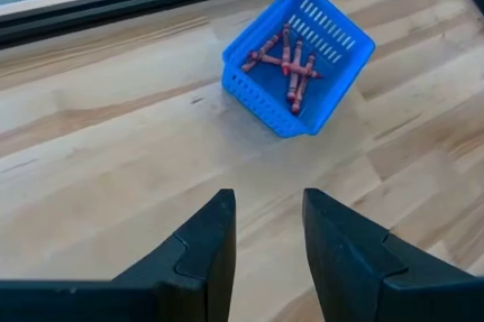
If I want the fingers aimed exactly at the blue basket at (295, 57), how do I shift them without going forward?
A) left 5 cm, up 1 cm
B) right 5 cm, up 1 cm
B)

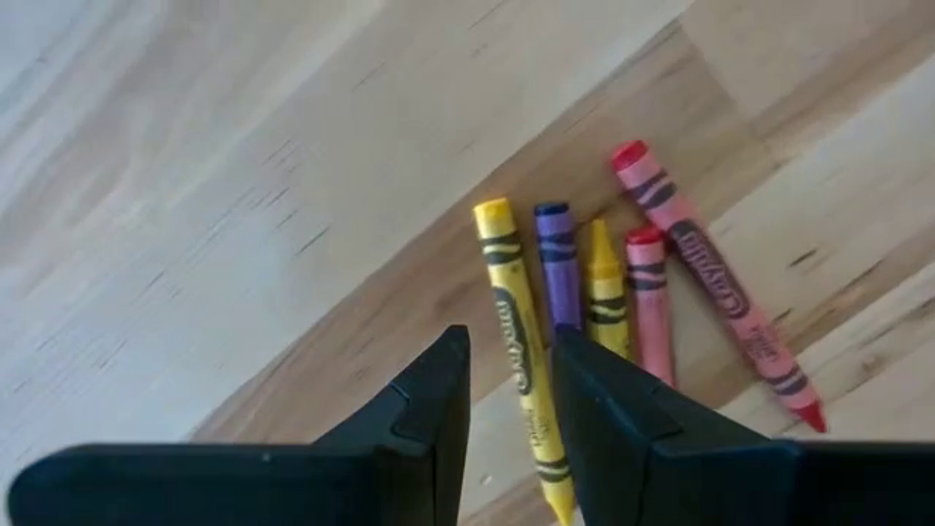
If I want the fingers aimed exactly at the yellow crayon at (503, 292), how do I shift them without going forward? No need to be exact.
left 0 cm, up 1 cm

